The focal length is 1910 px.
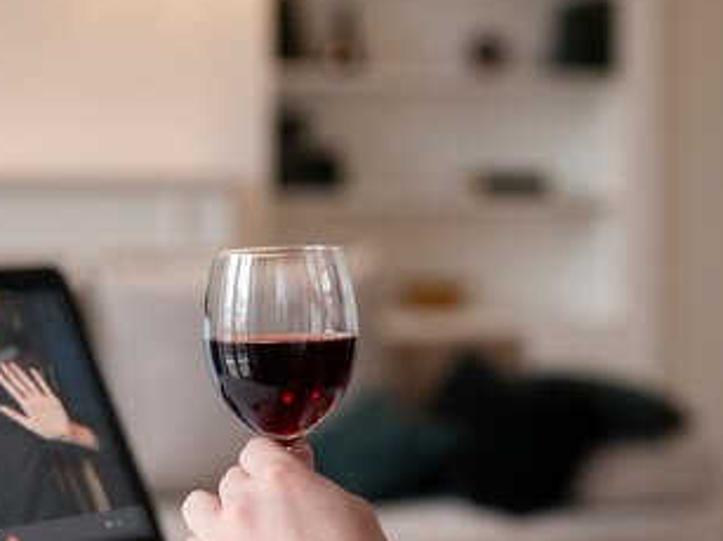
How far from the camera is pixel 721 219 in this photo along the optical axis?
551cm

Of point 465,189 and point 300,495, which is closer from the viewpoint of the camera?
point 300,495

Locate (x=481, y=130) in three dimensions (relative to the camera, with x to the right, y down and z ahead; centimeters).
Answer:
(35, -41, 566)

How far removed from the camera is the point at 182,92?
5155mm

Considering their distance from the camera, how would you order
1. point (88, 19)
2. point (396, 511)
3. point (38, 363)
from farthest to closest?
point (88, 19), point (396, 511), point (38, 363)

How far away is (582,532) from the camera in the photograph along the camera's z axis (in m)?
3.52

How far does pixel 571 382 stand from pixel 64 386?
2.28 metres

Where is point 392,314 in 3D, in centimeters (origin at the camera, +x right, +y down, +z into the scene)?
(8, 12, 508)

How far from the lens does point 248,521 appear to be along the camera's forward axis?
94 centimetres

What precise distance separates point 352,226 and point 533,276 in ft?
1.97

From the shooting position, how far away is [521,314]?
5.45 meters

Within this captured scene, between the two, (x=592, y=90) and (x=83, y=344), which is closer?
(x=83, y=344)

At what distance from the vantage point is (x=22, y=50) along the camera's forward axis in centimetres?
506

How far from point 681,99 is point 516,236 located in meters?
0.63

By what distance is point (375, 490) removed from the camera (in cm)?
354

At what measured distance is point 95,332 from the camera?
3.68m

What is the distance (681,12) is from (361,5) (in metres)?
0.91

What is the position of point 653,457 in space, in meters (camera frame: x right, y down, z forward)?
(0.55, 0.36, 3.63)

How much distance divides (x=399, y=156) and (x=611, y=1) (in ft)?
2.45

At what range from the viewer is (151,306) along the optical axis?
370 cm

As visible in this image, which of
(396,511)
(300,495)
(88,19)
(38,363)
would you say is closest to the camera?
(300,495)

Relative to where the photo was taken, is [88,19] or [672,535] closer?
[672,535]

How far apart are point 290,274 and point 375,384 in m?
2.73
